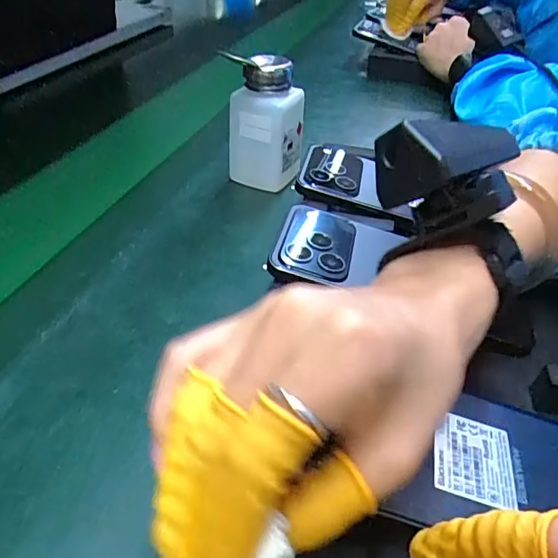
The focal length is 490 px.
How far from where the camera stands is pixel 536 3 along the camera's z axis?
748 millimetres

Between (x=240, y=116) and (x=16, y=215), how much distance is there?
53.7 cm

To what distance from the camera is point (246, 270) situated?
0.354 meters

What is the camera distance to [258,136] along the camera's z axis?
410mm

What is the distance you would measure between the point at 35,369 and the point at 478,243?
0.238m

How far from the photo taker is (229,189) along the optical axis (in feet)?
1.463

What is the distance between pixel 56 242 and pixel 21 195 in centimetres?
8.8

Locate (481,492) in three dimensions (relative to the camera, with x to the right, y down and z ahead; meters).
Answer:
(0.084, 0.089, 0.202)

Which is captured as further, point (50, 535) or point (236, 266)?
point (236, 266)

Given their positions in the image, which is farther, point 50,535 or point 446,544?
point 50,535

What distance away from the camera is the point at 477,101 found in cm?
54.5

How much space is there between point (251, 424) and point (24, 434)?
0.559ft

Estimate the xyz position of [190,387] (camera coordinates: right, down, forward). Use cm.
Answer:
(-2.7, 3.3, 14.7)

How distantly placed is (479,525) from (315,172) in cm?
28.2

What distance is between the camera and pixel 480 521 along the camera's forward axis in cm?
14.5

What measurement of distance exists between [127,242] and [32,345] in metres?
0.111

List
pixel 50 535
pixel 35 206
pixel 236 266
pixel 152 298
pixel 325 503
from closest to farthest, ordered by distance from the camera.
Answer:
pixel 325 503
pixel 50 535
pixel 152 298
pixel 236 266
pixel 35 206

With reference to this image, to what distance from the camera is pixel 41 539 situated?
0.199m

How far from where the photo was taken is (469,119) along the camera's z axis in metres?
0.544

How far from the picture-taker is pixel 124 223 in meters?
0.384

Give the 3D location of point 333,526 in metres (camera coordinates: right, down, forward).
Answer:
(0.015, 0.070, 0.137)

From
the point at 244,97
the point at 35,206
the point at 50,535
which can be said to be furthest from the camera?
the point at 35,206
